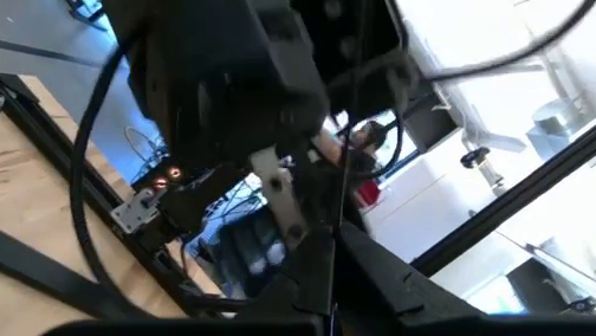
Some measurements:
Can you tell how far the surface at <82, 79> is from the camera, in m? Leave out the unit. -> 3.271
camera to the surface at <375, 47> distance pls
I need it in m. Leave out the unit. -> 0.169
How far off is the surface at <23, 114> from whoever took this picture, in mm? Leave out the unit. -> 653
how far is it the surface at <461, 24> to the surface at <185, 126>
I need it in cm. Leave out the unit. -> 411.3
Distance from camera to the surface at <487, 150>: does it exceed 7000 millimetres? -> no
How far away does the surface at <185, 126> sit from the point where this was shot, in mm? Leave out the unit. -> 122
